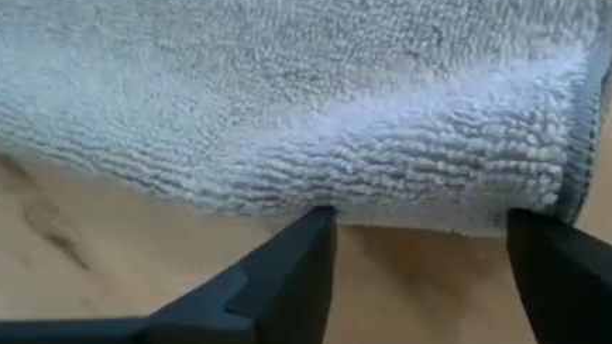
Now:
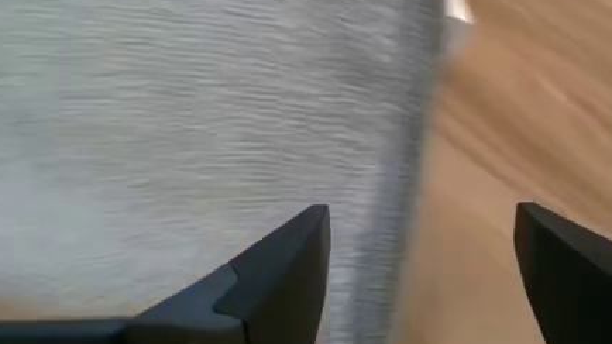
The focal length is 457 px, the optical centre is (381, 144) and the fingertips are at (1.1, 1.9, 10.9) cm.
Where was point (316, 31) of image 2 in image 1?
out of view
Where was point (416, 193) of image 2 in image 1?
[604, 112]
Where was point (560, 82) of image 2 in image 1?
out of view
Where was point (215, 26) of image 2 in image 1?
out of view
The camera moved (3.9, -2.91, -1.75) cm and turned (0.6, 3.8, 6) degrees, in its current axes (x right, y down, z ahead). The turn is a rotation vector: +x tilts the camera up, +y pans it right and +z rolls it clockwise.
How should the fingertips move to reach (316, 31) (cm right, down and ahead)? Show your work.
In image 1: out of view, so can't triangulate
Estimated depth: about 14.1 cm
Right of the camera = (x - centre x) * depth / focal length = (316 - 381) * 14.1 / 457 = -2.0 cm
Down from the camera = (y - centre y) * depth / focal length = (31 - 144) * 14.1 / 457 = -3.5 cm
From the fingertips = (right, down, depth) - fingertips = (-2.0, -3.5, 14.1) - (1.1, 1.9, 10.9) = (-3.1, -5.4, 3.2) cm
Between the fingers? no
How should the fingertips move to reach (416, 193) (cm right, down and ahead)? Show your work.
In image 1: (604, 112)
Lens distortion: small
With the camera's turn undone = (604, 112) rotated by (-0.6, -3.8, -6) degrees = (563, 97)
Parallax in x = 563 - 416 = 147 px
Pixels from centre = 563 - 381 = 182 px
Depth = (focal length * move right - pixels from centre * move ahead) / parallax = (457 * 3.9 - 182 * (-1.75)) / 147 = (1782.3 - (-318.5)) / 147 = 2100.8 / 147 = 14.3 cm
Right of the camera = (x - centre x) * depth / focal length = (416 - 381) * 14.3 / 457 = 1.1 cm
Down from the camera = (y - centre y) * depth / focal length = (193 - 144) * 14.3 / 457 = 1.5 cm
From the fingertips = (right, down, depth) - fingertips = (1.1, 1.5, 14.3) - (1.1, 1.9, 10.9) = (0.0, -0.4, 3.4) cm
Between the fingers? no
